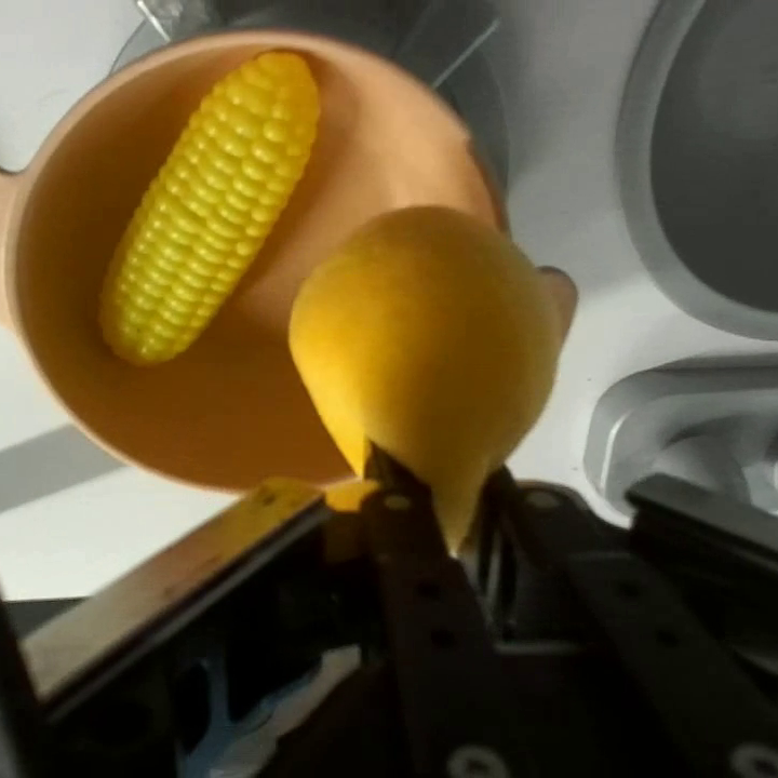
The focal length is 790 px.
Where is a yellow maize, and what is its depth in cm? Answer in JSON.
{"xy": [218, 192], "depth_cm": 19.3}
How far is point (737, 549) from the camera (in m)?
0.11
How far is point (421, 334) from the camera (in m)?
0.14
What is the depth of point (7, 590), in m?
0.34
